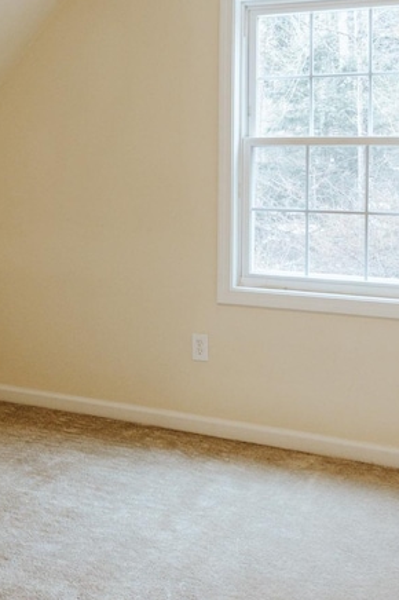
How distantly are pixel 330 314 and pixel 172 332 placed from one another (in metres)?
0.79

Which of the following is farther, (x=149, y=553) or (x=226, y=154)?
(x=226, y=154)

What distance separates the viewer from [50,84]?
14.5 feet

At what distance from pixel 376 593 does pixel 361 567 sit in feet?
0.55

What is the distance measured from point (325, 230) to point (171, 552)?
65.9 inches

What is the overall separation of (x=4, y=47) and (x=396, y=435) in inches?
104

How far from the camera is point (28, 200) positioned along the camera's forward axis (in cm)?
457

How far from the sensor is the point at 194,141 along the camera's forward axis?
164 inches

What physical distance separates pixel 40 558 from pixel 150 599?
44 centimetres

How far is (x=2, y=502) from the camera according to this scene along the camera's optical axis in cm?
341

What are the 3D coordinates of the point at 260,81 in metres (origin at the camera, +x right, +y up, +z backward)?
(0.30, 1.04, -4.12)

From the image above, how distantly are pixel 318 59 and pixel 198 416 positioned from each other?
1787mm

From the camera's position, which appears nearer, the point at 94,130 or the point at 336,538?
the point at 336,538

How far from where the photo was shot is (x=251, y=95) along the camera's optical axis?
4132 millimetres

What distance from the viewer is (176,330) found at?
14.2 ft

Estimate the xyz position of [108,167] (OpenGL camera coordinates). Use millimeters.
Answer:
(-463, 674, -4370)

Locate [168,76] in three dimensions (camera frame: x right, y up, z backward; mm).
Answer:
(-146, 1091, -4166)

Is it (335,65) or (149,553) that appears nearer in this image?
(149,553)

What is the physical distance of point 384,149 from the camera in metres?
3.92

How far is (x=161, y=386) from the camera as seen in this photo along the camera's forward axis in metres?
4.41

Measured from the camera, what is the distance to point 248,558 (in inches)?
122
